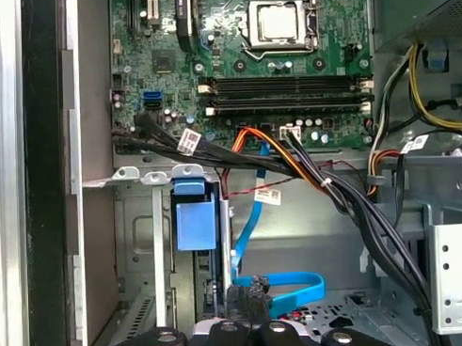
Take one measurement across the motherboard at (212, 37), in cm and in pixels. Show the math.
True span ≈ 24.1 cm
Endpoints: (112, 37), (368, 37)
Span in pixels = 368 − 112 = 256 px
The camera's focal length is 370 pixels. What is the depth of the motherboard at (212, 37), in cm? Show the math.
Distance = focal length × true span ÷ span in pixels = 370 × 24.1 ÷ 256 = 34.8 cm
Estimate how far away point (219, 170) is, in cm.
31.6
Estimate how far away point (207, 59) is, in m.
0.348
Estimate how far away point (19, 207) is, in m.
0.358
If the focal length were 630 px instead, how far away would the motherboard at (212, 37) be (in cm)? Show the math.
Distance = focal length × true span ÷ span in pixels = 630 × 24.1 ÷ 256 = 59.3 cm
